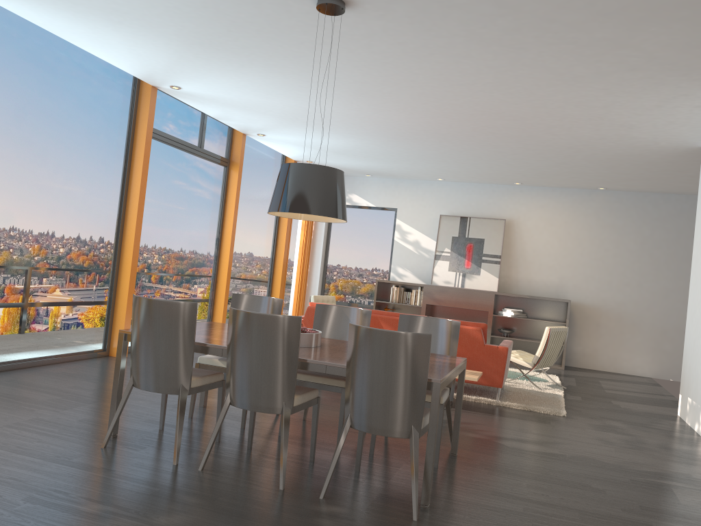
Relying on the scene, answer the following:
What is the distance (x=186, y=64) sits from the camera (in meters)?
6.10

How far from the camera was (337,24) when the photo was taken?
4.71m

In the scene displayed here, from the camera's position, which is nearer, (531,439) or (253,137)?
(531,439)

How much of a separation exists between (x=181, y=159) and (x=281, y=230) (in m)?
3.20

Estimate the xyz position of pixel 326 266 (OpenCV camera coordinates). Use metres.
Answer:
(-0.48, 0.18, 12.28)

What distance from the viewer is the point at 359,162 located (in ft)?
34.5

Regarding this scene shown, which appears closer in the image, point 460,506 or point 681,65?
point 460,506

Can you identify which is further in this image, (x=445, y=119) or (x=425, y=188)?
(x=425, y=188)

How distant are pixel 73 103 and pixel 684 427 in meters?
7.13

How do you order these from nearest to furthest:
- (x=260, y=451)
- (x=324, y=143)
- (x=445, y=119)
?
(x=260, y=451) < (x=445, y=119) < (x=324, y=143)

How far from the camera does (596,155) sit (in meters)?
8.11

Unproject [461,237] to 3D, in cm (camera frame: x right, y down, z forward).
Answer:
(204, -38, 1121)

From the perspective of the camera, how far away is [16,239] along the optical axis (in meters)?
5.65

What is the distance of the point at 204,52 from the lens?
18.6ft

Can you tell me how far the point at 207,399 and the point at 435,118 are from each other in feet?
13.5

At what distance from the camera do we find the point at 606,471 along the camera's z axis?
443 centimetres

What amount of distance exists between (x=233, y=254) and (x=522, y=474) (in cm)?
641

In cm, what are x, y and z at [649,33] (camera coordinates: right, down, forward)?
(211, -158, 428)

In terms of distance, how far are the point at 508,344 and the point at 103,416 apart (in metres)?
4.19

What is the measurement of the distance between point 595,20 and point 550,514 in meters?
3.22

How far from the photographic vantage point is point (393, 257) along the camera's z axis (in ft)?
38.7

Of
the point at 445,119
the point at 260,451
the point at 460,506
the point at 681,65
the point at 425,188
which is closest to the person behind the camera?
the point at 460,506

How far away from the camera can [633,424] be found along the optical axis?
20.5ft
